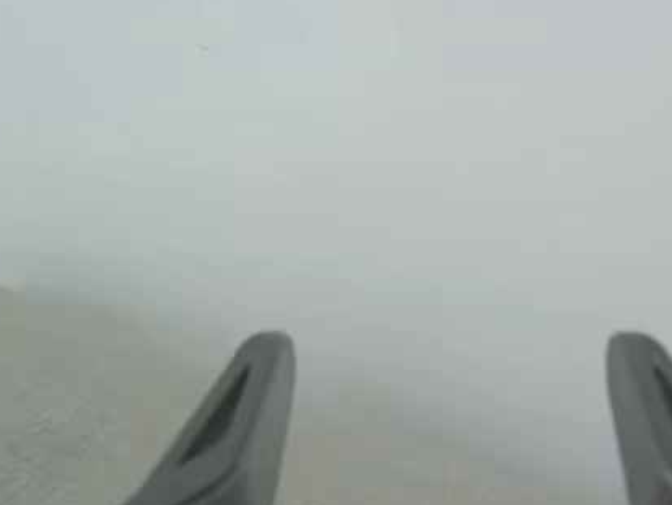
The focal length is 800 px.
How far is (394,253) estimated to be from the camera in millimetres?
625

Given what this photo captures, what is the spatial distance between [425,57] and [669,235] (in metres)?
0.205

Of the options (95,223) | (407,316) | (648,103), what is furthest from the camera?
(95,223)

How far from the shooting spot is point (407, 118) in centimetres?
58.0

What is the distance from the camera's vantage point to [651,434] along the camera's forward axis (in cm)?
8.4

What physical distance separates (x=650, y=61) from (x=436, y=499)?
0.288 meters

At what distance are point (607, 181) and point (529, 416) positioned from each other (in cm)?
19.8

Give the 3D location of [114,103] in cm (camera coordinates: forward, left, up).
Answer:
(75.5, 19.7, 13.4)

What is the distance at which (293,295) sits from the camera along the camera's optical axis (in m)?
0.700

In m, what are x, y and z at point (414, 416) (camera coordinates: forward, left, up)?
(0.664, -0.065, -0.137)

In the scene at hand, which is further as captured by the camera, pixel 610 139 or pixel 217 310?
pixel 217 310

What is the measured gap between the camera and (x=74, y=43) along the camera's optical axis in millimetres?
762

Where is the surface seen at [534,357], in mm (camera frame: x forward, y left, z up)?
(579, -147, -77)

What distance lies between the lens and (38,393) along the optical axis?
0.499 m

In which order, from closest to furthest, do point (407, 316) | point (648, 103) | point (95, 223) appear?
point (648, 103)
point (407, 316)
point (95, 223)

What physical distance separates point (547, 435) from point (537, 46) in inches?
11.37

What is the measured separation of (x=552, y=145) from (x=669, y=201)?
85mm

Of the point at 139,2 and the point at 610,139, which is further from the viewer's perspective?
the point at 139,2

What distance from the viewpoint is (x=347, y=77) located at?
1.967 feet

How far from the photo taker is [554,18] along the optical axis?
19.56 inches

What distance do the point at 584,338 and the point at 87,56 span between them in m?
0.507

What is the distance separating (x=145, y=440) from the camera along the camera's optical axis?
0.453m

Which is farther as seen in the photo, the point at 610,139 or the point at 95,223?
the point at 95,223
